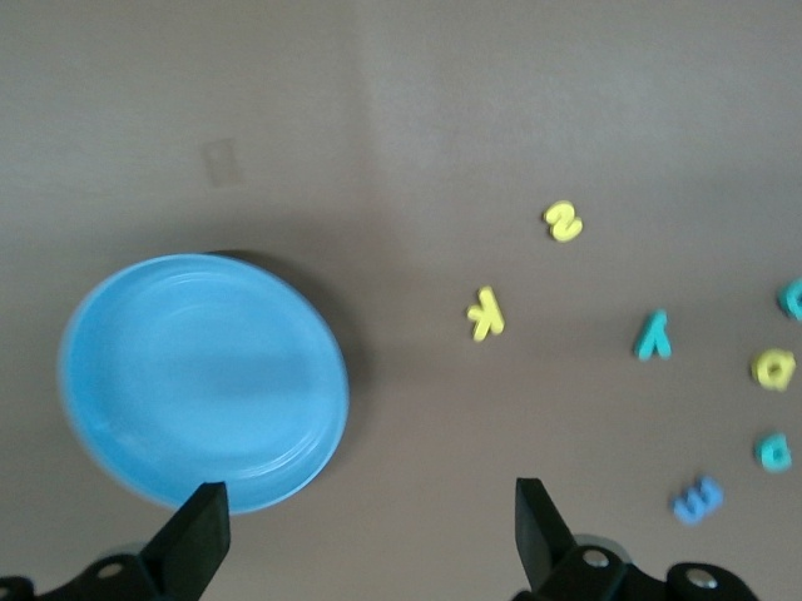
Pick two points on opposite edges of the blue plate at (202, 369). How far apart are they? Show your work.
Actual size ≈ 19.9 cm
Edge pixels: (60, 370), (347, 393)
Size in the image = sqrt((347 - 60)^2 + (393 - 370)^2) = 288 px
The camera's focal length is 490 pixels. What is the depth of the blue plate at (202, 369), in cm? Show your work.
Distance = focal length * actual size / size in the image = 490 * 19.9 / 288 = 33.9 cm
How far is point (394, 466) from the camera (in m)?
0.382
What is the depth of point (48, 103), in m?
0.311
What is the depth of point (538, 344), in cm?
35.6
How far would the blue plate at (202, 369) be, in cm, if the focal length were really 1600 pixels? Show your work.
Distance = focal length * actual size / size in the image = 1600 * 19.9 / 288 = 110.6 cm
